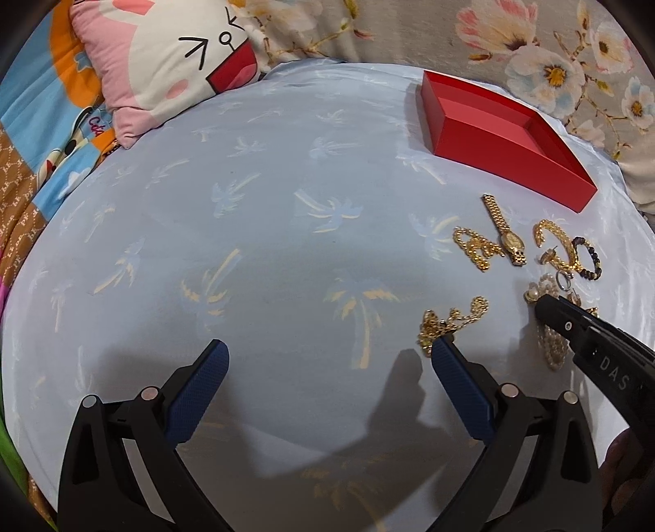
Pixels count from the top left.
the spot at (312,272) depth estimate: 5.8 inches.
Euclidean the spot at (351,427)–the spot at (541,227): 9.3 inches.
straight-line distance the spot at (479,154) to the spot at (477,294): 6.6 inches.
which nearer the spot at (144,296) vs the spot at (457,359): The spot at (457,359).
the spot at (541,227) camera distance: 6.9 inches.
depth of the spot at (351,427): 3.9 inches.
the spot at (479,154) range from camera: 8.3 inches.
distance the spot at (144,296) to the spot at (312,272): 4.5 inches.
